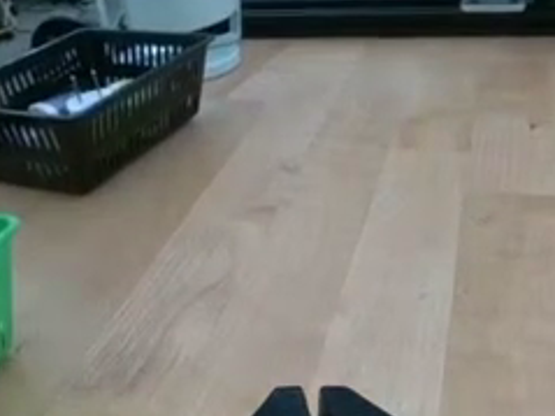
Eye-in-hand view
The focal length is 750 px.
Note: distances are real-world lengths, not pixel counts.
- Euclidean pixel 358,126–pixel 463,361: 0.24 metres.
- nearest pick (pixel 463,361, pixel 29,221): Pixel 463,361.
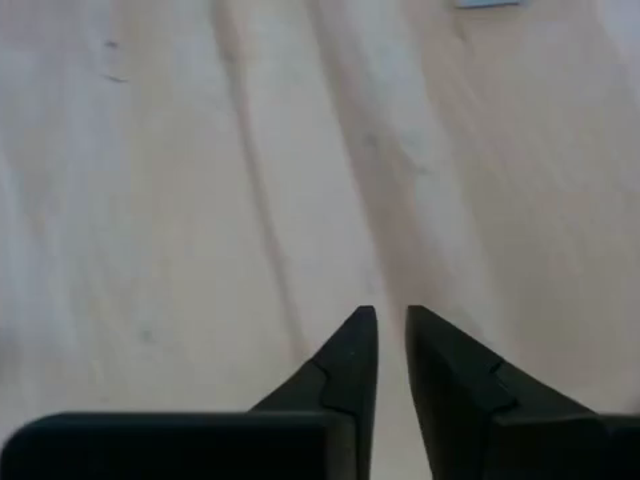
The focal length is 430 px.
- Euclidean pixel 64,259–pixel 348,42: 0.17 metres.
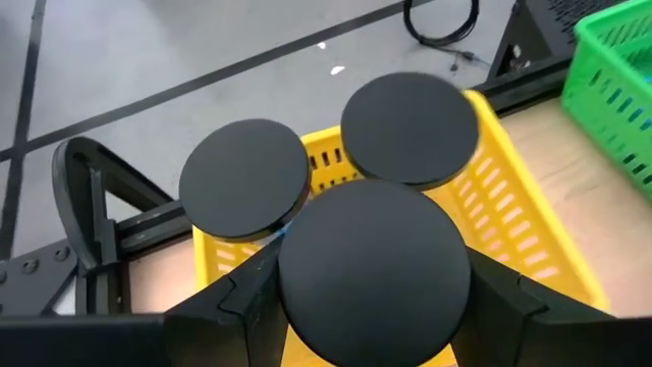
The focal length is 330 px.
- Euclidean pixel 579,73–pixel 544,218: 0.11 metres.
